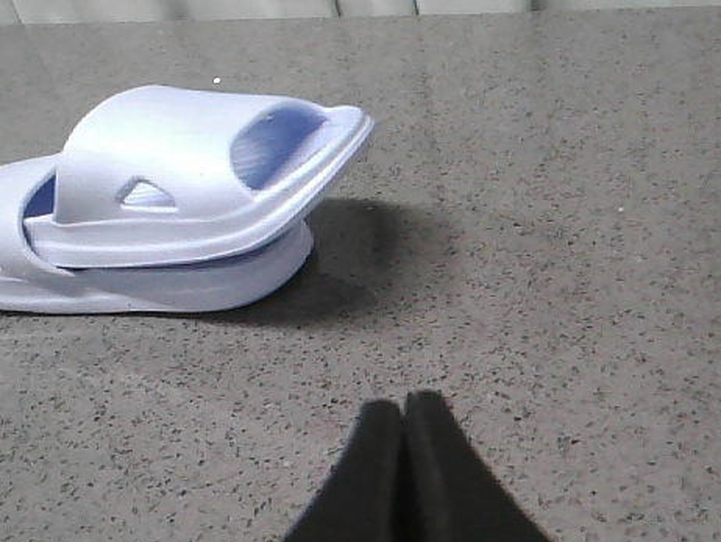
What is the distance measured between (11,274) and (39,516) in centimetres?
13.9

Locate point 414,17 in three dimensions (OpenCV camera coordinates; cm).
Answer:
(4.5, -21.1, 63.1)

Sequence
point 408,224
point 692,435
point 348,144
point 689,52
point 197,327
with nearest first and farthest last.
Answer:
point 692,435 < point 348,144 < point 197,327 < point 408,224 < point 689,52

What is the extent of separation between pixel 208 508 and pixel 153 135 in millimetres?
153

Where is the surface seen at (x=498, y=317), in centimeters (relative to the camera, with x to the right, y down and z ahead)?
(6.1, 2.1, 33.3)

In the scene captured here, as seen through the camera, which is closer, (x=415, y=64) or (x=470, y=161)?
(x=470, y=161)

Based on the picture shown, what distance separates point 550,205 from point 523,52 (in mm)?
194

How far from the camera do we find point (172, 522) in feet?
0.944

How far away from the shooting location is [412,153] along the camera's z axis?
1.504ft

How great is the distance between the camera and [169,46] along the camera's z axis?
693 mm

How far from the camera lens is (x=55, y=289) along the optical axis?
39.2cm

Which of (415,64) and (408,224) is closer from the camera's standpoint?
(408,224)

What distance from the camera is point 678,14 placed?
0.534m

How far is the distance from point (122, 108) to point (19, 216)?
8.1cm

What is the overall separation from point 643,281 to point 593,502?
0.378 feet

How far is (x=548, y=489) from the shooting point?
0.263 meters

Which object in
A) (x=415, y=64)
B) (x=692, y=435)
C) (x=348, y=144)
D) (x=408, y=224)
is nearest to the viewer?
(x=692, y=435)

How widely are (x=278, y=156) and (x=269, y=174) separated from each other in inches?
0.63

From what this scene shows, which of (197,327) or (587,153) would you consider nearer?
(197,327)

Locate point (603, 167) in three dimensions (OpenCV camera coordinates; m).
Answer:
(0.131, -0.056, 0.405)

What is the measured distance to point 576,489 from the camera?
260 mm

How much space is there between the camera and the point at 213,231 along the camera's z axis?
0.321 metres

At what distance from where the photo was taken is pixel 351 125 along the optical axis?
0.335 metres
